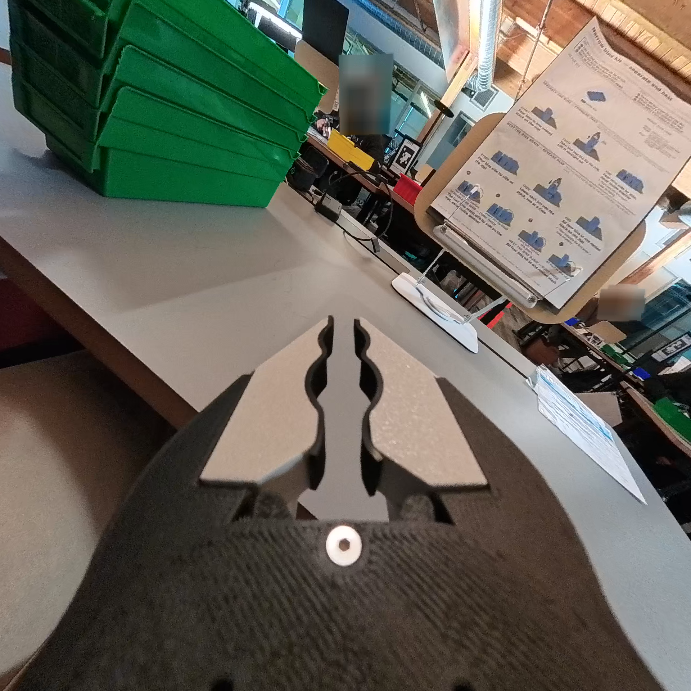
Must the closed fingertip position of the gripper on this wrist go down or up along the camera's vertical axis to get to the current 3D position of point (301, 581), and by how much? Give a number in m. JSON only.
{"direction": "down", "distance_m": 0.052}

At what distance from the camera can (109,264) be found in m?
0.230

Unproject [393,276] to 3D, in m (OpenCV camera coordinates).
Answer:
(0.110, -0.157, 0.656)

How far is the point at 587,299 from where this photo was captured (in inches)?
19.28

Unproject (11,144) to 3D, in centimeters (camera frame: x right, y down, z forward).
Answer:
(-30.3, -18.2, 26.3)

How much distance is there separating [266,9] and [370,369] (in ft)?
8.043

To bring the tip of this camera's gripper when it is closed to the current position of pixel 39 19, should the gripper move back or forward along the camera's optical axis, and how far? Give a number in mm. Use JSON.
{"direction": "forward", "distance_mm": 65}

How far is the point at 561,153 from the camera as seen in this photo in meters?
0.486

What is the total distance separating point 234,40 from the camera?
0.879 feet

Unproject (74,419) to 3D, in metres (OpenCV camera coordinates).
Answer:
(-0.214, 0.059, 0.229)

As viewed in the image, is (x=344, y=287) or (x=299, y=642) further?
(x=344, y=287)

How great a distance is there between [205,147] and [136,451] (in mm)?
319

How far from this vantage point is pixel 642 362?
3.726 meters

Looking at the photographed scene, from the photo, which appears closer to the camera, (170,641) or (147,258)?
(170,641)

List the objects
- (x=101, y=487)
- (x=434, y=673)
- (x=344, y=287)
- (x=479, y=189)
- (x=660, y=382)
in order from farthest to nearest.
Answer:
(x=660, y=382) → (x=479, y=189) → (x=344, y=287) → (x=101, y=487) → (x=434, y=673)

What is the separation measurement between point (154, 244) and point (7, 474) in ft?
0.668

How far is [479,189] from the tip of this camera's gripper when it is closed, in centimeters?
48.4

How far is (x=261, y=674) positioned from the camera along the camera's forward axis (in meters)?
0.038

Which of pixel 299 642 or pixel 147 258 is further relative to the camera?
pixel 147 258

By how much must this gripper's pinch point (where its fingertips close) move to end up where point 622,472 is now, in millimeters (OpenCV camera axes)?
(537, 260, 410)

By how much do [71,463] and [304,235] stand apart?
435 millimetres

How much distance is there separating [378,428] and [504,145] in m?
0.611

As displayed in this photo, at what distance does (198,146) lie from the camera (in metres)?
0.315

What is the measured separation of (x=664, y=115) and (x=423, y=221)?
1.477ft

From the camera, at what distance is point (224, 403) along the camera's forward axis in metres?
0.084

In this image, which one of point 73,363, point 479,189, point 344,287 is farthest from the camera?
point 479,189

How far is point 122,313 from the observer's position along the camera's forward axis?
206 millimetres
